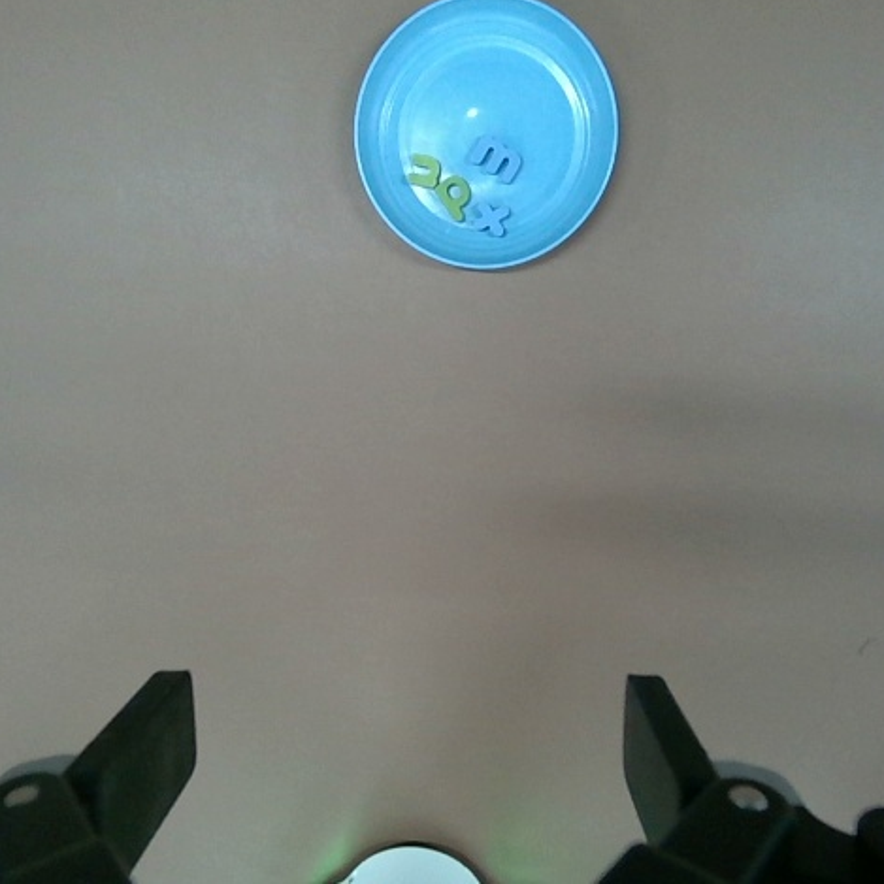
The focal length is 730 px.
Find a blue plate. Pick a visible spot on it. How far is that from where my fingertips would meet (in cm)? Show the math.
Where the fingertips would meet: at (408, 716), depth ≈ 16.4 cm
Blue plate: at (413, 91), depth ≈ 55.9 cm
Forward = object depth - fingertip depth = 55.9 - 16.4 = 39.5 cm
Right of the fingertips ≈ -2.1 cm
Down from the fingertips ≈ -33.0 cm
Straight-line distance = √(forward² + right² + down²) = √(39.5² + (-2.1)² + (-33.0)²) = 51.5 cm
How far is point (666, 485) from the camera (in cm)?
62.2
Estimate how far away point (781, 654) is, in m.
0.648
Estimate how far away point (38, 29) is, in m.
0.566
